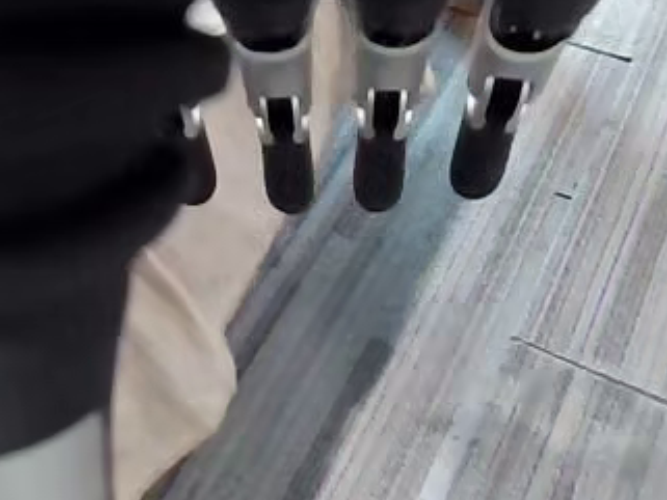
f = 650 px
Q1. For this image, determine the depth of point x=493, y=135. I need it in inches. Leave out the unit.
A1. 6.6

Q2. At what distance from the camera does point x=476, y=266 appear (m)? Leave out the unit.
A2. 0.660

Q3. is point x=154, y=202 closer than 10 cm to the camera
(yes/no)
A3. yes

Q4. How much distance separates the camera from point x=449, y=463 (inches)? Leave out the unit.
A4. 21.8

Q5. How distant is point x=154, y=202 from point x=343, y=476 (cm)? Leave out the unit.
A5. 53.0

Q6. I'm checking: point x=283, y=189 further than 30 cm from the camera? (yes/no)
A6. no

